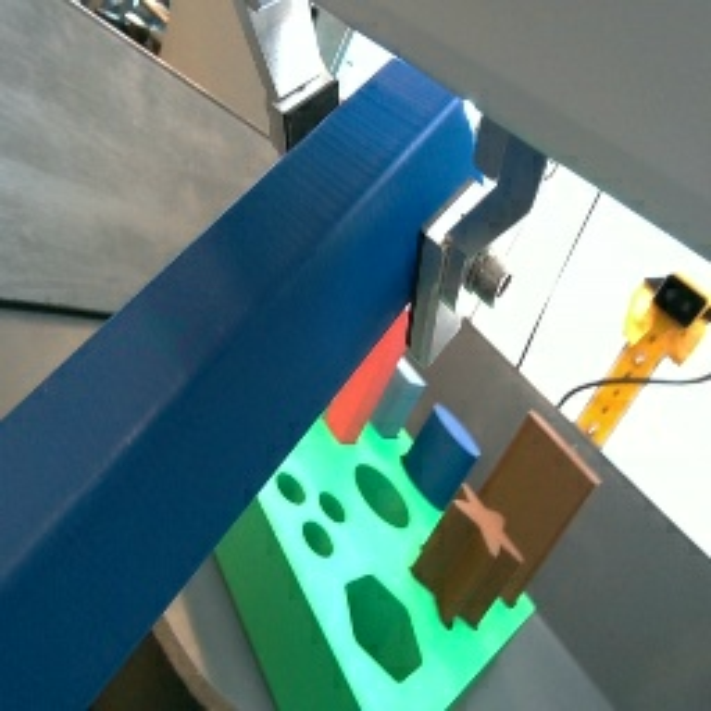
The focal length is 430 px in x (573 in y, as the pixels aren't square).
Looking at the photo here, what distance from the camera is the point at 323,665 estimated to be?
0.21 m

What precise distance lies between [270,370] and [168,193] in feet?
1.28

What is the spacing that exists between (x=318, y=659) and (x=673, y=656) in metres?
0.41

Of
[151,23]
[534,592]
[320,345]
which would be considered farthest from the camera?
[151,23]

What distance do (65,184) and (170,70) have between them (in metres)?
0.17

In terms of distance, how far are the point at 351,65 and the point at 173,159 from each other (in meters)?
2.77

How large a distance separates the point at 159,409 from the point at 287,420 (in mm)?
33

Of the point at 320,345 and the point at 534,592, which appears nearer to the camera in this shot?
the point at 320,345

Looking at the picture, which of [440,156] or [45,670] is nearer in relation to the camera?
[45,670]

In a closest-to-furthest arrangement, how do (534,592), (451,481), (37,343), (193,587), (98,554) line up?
1. (98,554)
2. (193,587)
3. (37,343)
4. (451,481)
5. (534,592)

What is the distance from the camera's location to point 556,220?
1059mm

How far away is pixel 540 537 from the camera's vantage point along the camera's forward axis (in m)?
0.33

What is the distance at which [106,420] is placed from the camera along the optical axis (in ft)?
0.27

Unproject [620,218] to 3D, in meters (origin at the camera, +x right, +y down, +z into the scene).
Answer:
(0.685, -0.259, 1.077)

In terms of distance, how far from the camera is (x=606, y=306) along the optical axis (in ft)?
3.34

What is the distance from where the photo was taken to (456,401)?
0.55 m

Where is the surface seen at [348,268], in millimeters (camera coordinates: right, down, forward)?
(0, -16, 104)

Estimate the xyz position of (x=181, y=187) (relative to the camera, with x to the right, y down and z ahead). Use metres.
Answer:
(-0.172, -0.131, 0.447)

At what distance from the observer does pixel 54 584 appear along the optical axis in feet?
0.25

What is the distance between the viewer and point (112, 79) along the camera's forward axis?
0.40 m

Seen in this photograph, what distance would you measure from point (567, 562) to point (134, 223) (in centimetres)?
51.3

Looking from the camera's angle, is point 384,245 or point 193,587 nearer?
point 384,245

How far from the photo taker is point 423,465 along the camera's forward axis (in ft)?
1.25
